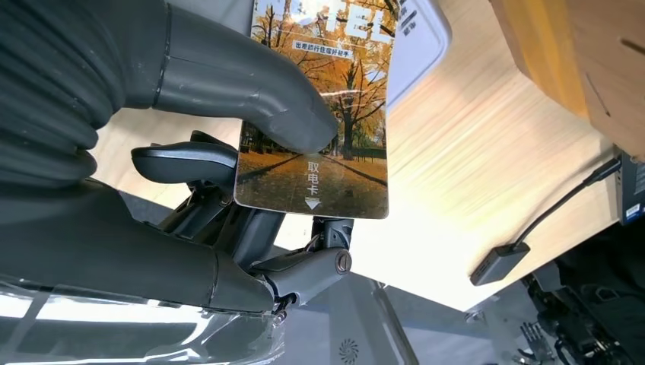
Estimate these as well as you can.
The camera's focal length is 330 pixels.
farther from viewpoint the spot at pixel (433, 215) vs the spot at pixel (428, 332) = The spot at pixel (428, 332).
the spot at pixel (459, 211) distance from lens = 32 centimeters.
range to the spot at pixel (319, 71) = 13 centimeters.
